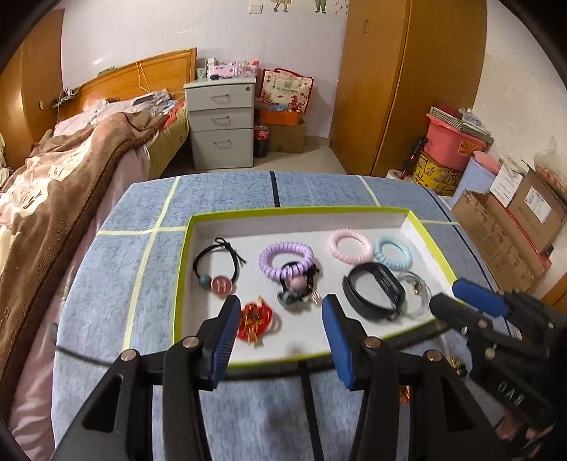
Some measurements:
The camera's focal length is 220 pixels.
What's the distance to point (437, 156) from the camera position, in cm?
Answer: around 76cm
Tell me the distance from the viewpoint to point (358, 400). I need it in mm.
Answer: around 131mm
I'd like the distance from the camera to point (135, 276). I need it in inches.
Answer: around 8in
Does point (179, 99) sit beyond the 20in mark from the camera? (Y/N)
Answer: Y
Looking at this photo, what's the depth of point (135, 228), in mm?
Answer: around 238mm
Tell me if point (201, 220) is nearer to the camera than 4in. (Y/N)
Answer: N
